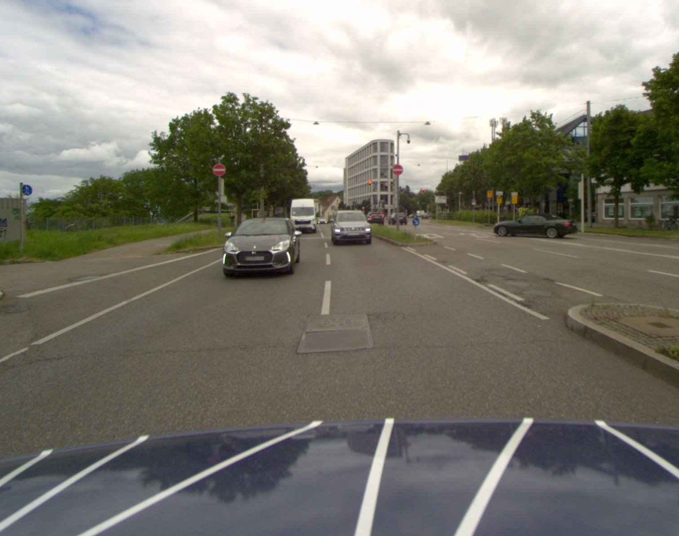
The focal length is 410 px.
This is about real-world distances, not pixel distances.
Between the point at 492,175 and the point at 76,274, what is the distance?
53387 millimetres

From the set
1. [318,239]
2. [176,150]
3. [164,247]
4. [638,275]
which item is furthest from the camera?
[176,150]

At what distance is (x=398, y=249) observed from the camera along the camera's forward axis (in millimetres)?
17681

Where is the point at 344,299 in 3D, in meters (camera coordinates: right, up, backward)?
(0.16, -0.58, -8.04)

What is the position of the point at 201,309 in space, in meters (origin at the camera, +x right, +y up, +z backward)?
(-2.38, -0.69, -7.86)

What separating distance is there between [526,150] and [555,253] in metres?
35.9

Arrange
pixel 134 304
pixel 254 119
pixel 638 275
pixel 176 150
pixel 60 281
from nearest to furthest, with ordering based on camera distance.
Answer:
pixel 134 304 < pixel 638 275 < pixel 60 281 < pixel 254 119 < pixel 176 150

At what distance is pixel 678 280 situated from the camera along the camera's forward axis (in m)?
9.38

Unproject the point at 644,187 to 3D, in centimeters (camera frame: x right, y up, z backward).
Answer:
(2253, 580, -2709)

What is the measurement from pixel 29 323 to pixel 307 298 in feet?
14.6

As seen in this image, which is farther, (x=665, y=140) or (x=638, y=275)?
(x=665, y=140)

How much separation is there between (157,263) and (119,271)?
1.82 metres

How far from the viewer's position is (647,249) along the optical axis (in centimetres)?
1781

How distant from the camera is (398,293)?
9013 millimetres

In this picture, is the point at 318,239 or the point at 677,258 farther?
the point at 318,239

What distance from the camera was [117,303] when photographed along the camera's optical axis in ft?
28.8

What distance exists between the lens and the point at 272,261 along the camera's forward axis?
32.4 feet

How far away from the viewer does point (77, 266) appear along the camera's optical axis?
15572 mm

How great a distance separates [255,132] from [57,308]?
20.2m

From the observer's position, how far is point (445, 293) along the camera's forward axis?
874cm

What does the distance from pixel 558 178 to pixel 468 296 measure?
134 ft

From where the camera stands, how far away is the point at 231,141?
24350mm
